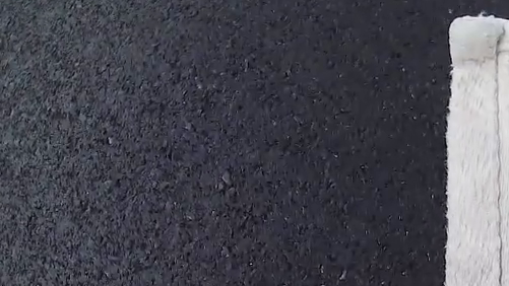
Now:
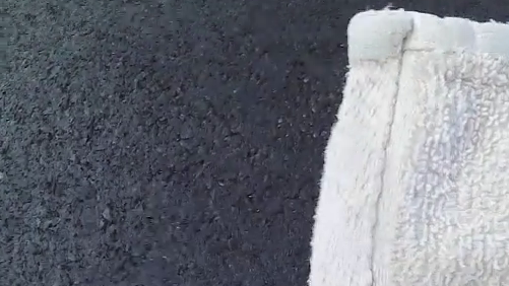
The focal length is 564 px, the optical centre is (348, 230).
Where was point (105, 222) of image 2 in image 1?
[224, 185]
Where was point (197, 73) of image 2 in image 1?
[304, 58]
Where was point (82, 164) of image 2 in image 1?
[198, 133]
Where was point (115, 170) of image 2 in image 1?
[232, 139]
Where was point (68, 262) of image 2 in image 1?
[187, 220]
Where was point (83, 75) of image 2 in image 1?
[193, 53]
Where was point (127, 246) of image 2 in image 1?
[248, 207]
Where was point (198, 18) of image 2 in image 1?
[302, 10]
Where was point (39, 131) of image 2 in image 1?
[150, 101]
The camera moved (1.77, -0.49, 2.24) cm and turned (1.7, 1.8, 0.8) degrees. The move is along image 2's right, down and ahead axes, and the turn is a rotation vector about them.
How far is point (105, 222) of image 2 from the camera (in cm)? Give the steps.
Same point in image 1: (224, 185)
Lens distortion: too large to triangulate
Depth by eye ~ 11.1 cm
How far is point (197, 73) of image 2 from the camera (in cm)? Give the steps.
Same point in image 1: (304, 58)
Lens distortion: too large to triangulate
Depth by eye ~ 11.7 cm
